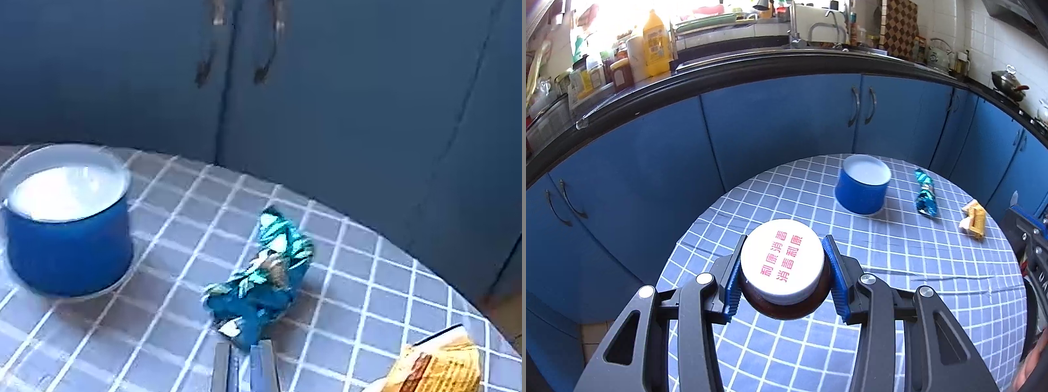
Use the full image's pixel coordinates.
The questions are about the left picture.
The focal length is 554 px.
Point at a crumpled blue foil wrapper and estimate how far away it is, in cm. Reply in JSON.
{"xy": [261, 274], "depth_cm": 29.3}
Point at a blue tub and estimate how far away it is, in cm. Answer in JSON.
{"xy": [68, 229], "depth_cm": 27.1}
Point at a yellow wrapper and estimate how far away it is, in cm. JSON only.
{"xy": [427, 390], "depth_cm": 24.7}
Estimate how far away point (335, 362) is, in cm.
28.8
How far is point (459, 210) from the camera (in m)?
0.900
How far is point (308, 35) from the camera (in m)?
0.553
